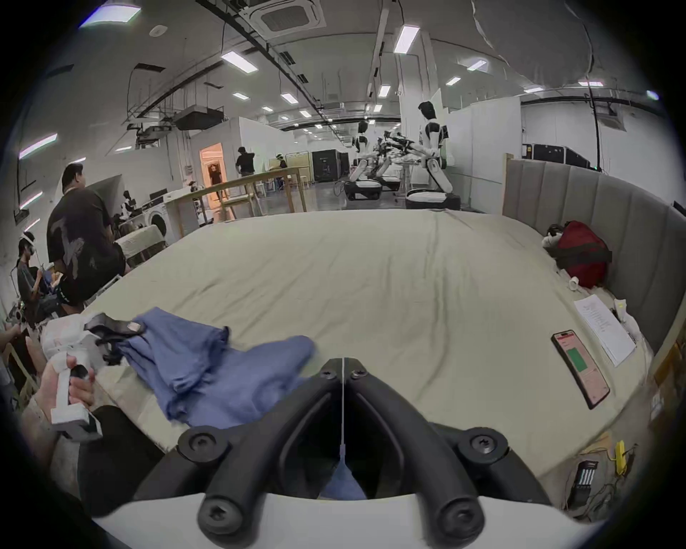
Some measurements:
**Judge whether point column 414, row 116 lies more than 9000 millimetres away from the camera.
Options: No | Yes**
No

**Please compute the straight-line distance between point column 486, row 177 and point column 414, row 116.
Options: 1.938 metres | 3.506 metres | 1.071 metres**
3.506 metres

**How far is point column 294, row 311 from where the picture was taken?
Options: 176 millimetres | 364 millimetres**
364 millimetres

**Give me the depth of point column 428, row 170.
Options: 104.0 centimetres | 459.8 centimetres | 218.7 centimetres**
218.7 centimetres

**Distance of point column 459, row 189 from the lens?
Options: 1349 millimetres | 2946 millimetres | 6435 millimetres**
2946 millimetres

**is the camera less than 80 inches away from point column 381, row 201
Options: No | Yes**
No

